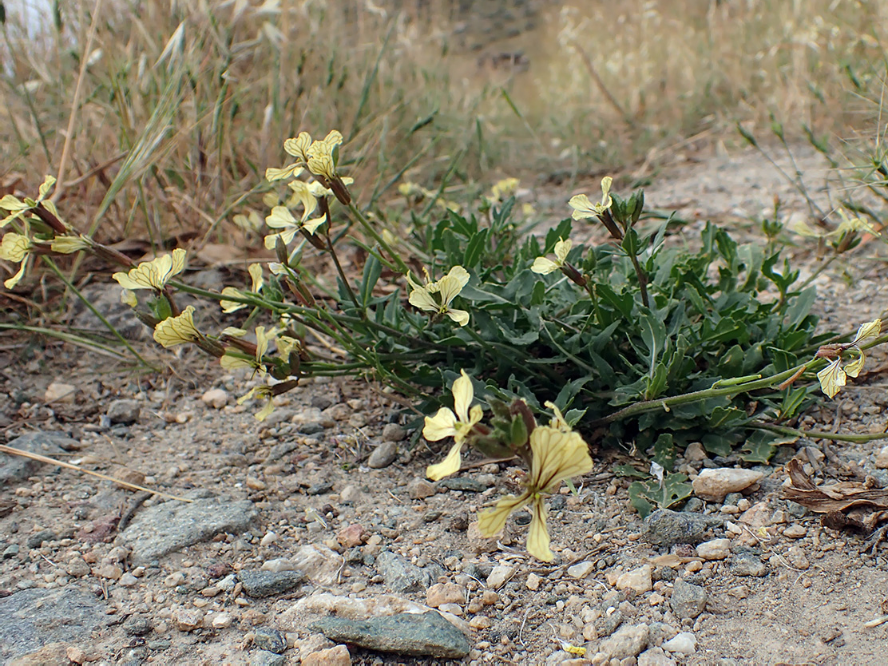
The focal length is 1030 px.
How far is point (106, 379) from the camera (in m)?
0.42
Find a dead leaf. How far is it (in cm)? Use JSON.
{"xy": [850, 501], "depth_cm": 29.0}
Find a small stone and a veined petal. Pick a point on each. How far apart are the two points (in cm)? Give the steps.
Small stone: pixel (723, 482), depth ≈ 31.0 cm
Veined petal: pixel (539, 533), depth ≈ 22.5 cm
Gap across the image ≈ 5.8 cm
Depth gap = 31.0 − 22.5 = 8.5 cm
Distance = √(gap across the image² + depth gap²) = √(5.8² + 8.5²) = 10.3 cm
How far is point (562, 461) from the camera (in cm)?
22.0
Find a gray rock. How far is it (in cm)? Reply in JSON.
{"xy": [398, 634], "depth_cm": 25.7}
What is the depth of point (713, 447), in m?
0.33
